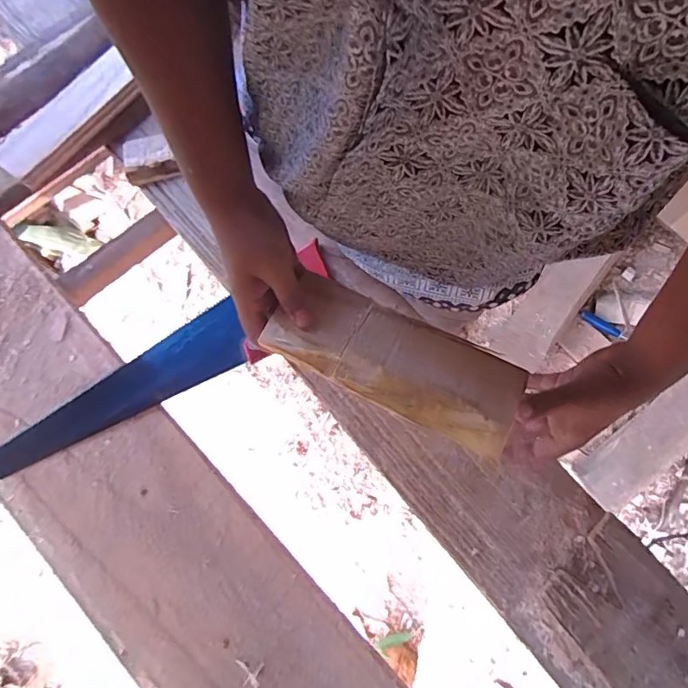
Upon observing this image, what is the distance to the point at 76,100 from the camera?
0.672 meters

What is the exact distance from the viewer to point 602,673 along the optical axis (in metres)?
0.503

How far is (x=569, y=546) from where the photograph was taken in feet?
1.762

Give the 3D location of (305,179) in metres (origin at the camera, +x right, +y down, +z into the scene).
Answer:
(-0.025, -0.112, 0.333)

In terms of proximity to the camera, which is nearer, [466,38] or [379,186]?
[466,38]

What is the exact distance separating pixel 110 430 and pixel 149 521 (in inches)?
4.47

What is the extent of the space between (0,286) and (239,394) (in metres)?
0.766

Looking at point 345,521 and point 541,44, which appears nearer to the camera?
point 541,44

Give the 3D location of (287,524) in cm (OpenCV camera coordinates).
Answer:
(-13.3, 44.8, 134.9)

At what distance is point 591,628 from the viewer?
1.641ft

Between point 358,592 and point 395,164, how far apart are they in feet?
4.199

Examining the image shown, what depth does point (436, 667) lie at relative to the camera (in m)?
1.388

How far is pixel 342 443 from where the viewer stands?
126.0 centimetres

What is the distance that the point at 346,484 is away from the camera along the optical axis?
1261mm

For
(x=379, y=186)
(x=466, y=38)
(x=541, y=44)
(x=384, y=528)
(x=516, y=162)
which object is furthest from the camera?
(x=384, y=528)

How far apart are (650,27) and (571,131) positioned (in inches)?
2.26

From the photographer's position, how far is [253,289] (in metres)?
0.457

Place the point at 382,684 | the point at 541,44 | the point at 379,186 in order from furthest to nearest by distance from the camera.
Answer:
1. the point at 382,684
2. the point at 379,186
3. the point at 541,44

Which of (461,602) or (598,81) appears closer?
(598,81)

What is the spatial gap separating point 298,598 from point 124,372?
0.325 metres

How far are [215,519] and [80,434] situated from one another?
0.186 meters

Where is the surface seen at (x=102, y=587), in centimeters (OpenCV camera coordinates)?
(-25.2, 25.4, 59.7)

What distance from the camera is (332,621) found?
1.839ft
